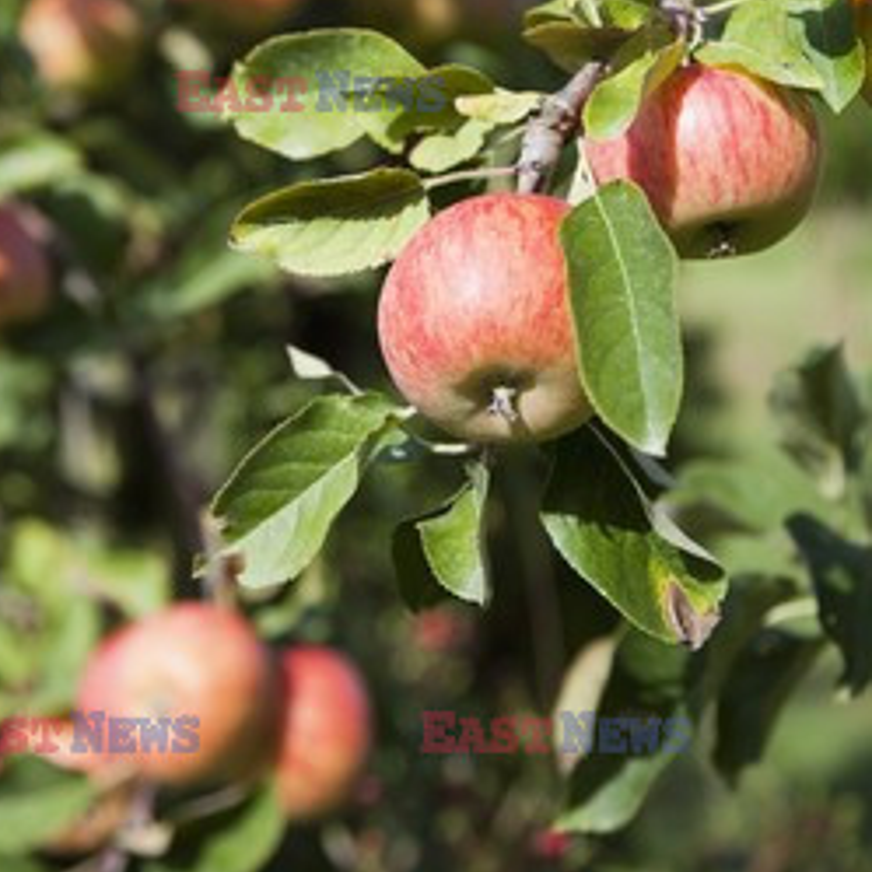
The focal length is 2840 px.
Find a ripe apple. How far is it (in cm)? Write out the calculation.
Pixel: (485, 323)
Edges: (474, 197), (499, 443)
Size in the image = sqrt((499 - 474)**2 + (443 - 197)**2) = 247 px
Physical size ~ 7.2 cm
Depth = focal length * physical size / size in the image = 2840 * 7.2 / 247 = 82.8 cm
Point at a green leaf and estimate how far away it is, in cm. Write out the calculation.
Pixel: (625, 313)
Edges: (607, 187), (646, 450)
Size in the image = sqrt((646 - 607)**2 + (450 - 187)**2) = 266 px
Physical size ~ 7.3 cm
Depth = focal length * physical size / size in the image = 2840 * 7.3 / 266 = 77.9 cm
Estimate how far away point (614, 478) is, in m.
0.852
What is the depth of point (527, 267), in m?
0.815
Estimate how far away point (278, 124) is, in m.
0.892
